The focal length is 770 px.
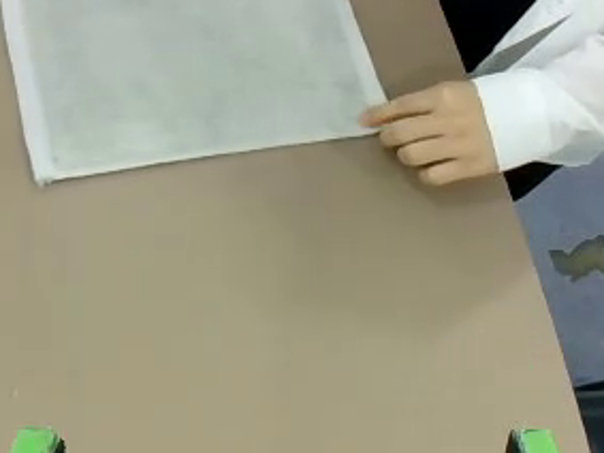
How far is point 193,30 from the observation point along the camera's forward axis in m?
0.71

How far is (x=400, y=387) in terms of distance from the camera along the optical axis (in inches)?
26.16

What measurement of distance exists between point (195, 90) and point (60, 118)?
0.409ft

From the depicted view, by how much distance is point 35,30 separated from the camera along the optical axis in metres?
0.66

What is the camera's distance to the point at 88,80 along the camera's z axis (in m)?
0.66

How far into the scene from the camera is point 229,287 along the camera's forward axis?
2.120 ft

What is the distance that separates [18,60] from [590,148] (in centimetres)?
54.9

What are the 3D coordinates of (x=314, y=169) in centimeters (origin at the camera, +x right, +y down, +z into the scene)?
(1.2, -5.2, 70.3)

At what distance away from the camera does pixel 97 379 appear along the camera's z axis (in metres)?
0.59

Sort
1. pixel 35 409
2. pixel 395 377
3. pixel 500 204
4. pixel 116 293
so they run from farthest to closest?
pixel 500 204
pixel 395 377
pixel 116 293
pixel 35 409

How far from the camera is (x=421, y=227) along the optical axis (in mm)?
718

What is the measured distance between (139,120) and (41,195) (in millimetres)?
110

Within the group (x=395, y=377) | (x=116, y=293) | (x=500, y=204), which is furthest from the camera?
(x=500, y=204)

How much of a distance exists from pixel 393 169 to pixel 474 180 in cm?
8.8

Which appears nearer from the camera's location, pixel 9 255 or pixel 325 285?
pixel 9 255

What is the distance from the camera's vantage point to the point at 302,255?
2.213 feet

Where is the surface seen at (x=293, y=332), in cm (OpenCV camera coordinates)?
(-0.7, 8.9, 65.0)

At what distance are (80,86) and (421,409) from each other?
0.42 meters

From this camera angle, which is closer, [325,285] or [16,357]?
[16,357]

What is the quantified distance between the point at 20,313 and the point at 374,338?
30.2cm

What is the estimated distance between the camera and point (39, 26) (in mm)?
665

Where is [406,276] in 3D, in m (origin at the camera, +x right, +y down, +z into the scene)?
(0.095, 0.045, 0.698)

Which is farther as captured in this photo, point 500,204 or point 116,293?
point 500,204
